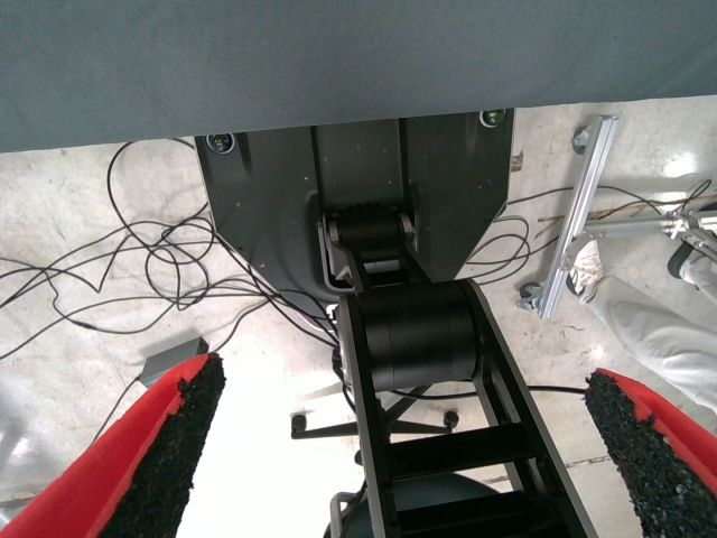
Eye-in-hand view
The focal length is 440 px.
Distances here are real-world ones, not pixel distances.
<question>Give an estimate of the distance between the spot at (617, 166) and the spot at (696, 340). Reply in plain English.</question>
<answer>About 0.52 metres, straight-line.</answer>
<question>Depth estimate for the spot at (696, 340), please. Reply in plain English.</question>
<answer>Depth: 1.13 metres.</answer>
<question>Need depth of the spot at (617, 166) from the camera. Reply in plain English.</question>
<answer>Looks like 1.26 metres.</answer>
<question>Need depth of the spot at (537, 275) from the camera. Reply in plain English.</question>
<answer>I'd estimate 1.46 metres.</answer>
